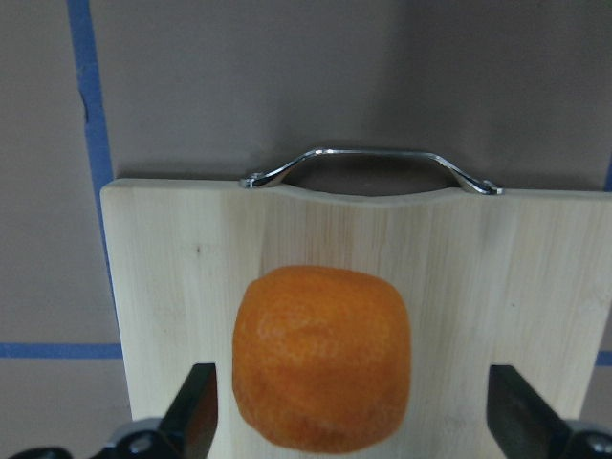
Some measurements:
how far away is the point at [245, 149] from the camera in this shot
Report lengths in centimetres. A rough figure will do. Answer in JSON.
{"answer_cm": 21}
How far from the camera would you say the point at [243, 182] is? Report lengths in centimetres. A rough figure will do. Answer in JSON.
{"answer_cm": 21}
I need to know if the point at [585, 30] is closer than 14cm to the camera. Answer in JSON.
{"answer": false}
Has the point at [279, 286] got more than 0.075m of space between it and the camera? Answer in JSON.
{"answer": true}
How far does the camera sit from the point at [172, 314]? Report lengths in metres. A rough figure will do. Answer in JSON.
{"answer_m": 0.23}
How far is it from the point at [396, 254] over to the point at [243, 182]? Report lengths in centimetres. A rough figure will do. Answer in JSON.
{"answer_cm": 8}
